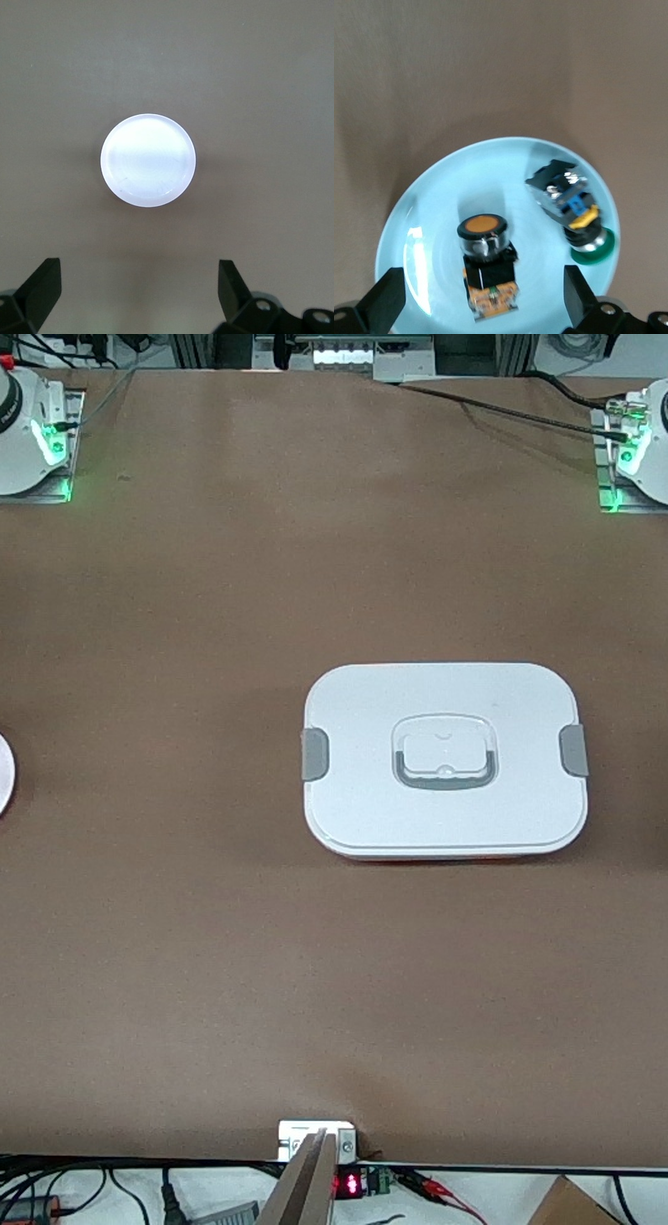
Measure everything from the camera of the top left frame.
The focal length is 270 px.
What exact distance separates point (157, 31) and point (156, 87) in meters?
0.10

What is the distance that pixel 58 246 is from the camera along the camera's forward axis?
562mm

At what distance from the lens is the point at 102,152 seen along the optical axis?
0.51 meters

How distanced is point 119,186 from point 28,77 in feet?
0.87

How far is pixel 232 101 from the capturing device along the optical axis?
0.53 metres

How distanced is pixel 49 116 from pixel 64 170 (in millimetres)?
109

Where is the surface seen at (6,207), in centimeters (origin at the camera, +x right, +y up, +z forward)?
(-32.7, -8.3, 53.6)

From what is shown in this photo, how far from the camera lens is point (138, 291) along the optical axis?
1.959 ft

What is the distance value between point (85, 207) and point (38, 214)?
9.8 cm

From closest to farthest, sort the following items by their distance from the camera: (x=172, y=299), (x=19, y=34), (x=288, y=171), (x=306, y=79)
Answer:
(x=19, y=34) → (x=306, y=79) → (x=288, y=171) → (x=172, y=299)

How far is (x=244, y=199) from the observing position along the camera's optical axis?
57.5 centimetres

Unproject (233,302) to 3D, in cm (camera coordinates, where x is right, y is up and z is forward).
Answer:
(2.9, -6.1, 12.0)

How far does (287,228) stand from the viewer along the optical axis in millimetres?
596

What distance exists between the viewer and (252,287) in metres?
0.62

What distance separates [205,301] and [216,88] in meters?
0.47

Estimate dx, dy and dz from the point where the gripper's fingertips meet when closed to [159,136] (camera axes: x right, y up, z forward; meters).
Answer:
(0.001, 0.120, 0.367)

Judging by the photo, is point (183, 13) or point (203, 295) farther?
point (203, 295)

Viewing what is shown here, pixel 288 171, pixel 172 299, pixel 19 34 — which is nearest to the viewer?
pixel 19 34

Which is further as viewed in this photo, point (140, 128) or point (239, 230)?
point (239, 230)

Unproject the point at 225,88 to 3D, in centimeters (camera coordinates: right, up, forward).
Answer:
(11.2, 15.2, 52.4)

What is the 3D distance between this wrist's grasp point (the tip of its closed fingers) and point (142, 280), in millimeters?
472

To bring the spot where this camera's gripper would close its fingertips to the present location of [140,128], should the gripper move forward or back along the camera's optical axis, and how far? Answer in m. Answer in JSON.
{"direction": "forward", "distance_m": 0.360}

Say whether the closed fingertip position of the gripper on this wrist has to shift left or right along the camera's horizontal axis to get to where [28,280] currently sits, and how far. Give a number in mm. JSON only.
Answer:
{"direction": "left", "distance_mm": 49}

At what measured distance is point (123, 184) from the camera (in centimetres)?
54.5

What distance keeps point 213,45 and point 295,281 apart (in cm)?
54.8

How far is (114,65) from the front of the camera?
498 mm
